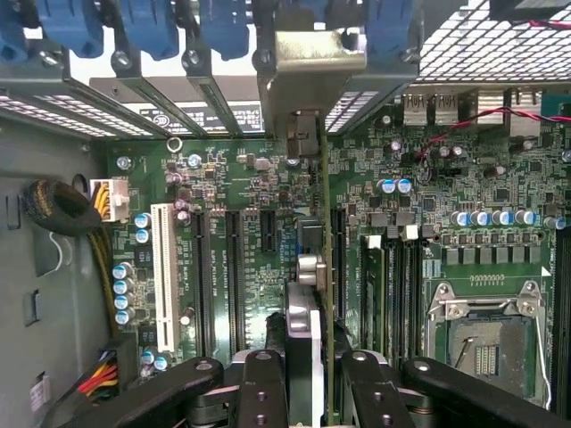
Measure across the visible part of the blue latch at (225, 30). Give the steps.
Actual span ≈ 1.2 cm
Edges: (201, 30), (248, 30)
Span in pixels = 248 - 201 = 47 px
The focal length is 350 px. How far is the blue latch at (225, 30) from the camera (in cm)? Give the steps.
Distance = focal length × actual span / span in pixels = 350 × 1.2 / 47 = 8.9 cm
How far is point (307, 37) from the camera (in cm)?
9.2
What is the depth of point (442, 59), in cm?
14.1
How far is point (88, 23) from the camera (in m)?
0.09
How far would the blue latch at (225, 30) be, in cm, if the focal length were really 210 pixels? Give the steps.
Distance = focal length × actual span / span in pixels = 210 × 1.2 / 47 = 5.4 cm
